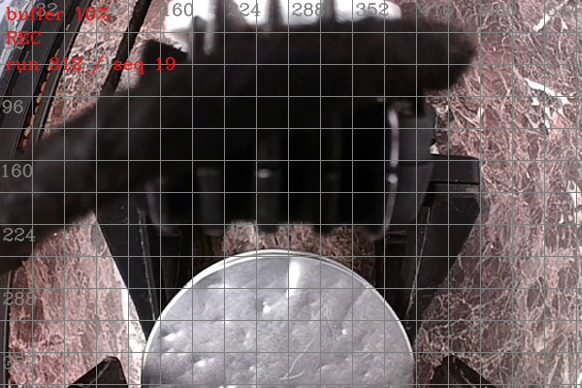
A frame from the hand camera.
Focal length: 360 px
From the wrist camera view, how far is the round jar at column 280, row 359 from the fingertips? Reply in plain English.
About 0.8 cm straight-line.
